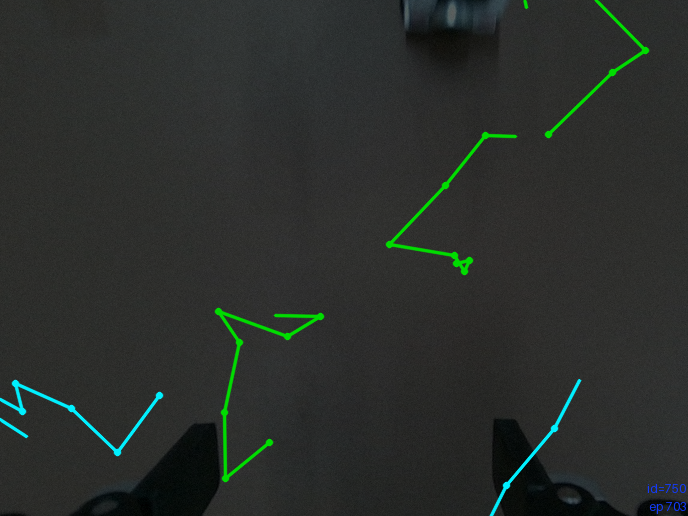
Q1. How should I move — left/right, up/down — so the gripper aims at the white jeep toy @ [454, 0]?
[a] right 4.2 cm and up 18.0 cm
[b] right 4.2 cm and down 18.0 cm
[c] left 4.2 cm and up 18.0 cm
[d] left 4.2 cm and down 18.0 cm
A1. a

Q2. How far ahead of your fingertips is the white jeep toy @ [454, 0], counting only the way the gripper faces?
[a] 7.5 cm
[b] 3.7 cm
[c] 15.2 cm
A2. a

